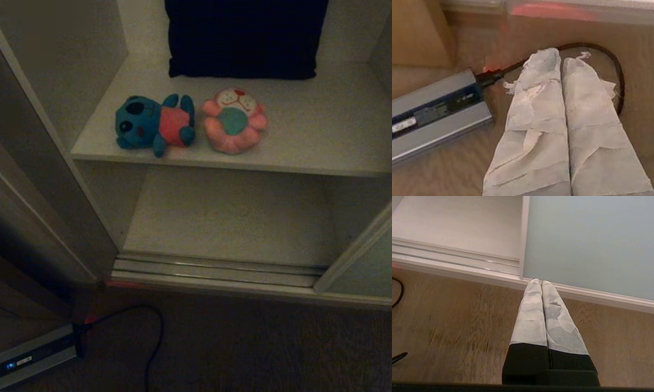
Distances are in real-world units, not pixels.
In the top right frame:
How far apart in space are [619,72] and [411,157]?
1.302ft

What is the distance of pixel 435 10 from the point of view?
594mm

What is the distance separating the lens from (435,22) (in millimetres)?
600

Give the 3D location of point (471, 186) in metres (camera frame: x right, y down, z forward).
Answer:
(-0.087, 0.147, 0.697)

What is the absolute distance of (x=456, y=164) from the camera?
0.708 metres

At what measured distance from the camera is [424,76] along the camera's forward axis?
757 millimetres

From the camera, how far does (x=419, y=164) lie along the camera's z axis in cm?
70.8

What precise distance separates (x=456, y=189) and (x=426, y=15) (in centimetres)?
29.8

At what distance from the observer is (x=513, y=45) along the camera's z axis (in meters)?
0.776

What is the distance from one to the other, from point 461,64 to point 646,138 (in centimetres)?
35.8

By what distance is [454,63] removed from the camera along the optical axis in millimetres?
754

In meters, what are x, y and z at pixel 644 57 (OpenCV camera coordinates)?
(0.225, -0.076, 0.767)

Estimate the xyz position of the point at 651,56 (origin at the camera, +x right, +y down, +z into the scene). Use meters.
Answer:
(0.238, -0.079, 0.768)

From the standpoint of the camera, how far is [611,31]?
78.3cm

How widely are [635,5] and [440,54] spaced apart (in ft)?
1.173

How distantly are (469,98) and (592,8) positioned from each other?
0.280 metres

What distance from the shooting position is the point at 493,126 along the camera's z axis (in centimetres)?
73.0
